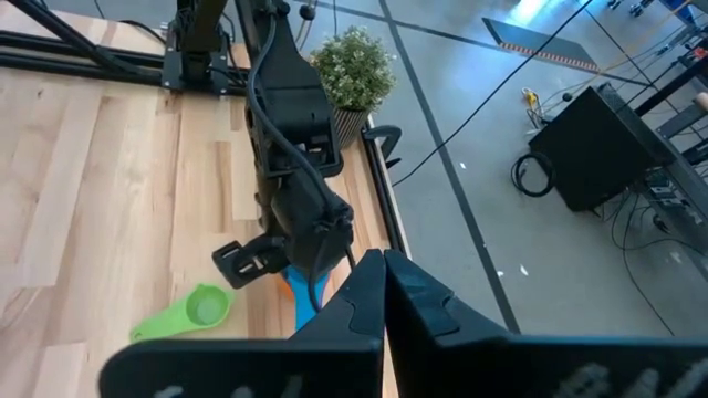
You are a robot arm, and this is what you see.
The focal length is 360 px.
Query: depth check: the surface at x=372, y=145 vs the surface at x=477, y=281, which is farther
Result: The surface at x=477, y=281, I'd say.
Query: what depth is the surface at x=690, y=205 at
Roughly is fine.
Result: Estimated at 2.4 m.
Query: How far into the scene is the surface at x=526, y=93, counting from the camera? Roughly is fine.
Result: Roughly 3.3 m from the viewpoint.
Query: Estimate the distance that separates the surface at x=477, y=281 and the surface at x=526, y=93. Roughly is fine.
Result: That's roughly 2.2 m.
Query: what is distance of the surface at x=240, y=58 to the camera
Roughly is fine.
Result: I'd say 0.8 m.
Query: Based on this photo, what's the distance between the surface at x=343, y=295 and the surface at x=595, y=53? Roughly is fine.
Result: roughly 5.7 m
